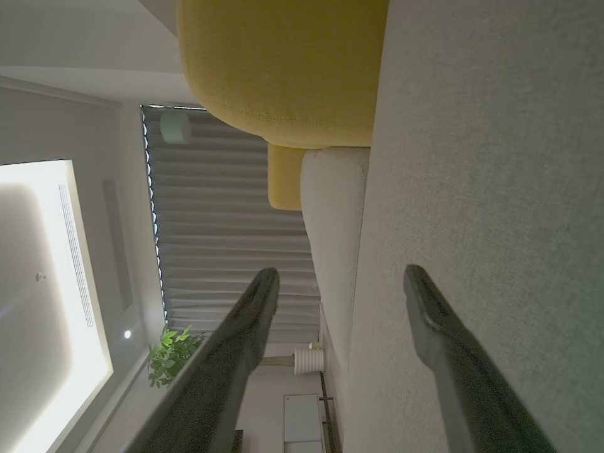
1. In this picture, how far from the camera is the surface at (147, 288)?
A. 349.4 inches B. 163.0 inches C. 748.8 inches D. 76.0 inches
B
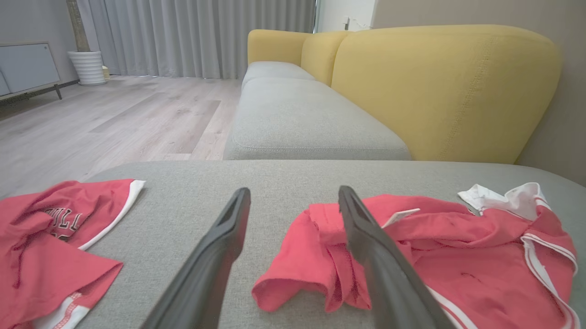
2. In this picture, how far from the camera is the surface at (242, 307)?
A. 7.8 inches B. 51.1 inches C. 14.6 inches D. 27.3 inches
A
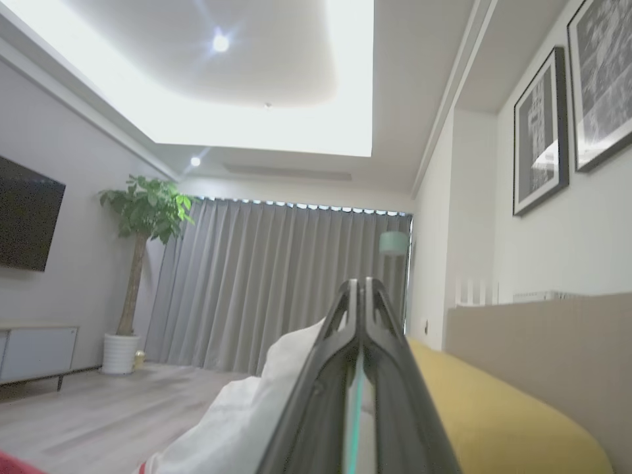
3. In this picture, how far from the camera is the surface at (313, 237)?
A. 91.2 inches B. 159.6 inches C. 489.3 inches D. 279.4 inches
B
